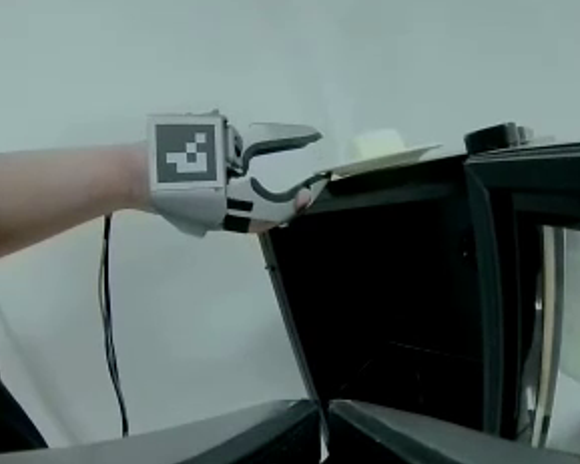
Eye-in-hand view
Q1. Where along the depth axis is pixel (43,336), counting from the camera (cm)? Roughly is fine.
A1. 52 centimetres

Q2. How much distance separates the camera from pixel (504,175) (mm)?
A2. 132 millimetres

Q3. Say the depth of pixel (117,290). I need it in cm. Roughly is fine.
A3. 62 centimetres

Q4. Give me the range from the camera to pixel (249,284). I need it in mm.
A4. 798 millimetres

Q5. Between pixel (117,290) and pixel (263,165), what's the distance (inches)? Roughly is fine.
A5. 19 inches

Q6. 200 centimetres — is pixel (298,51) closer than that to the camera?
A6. yes

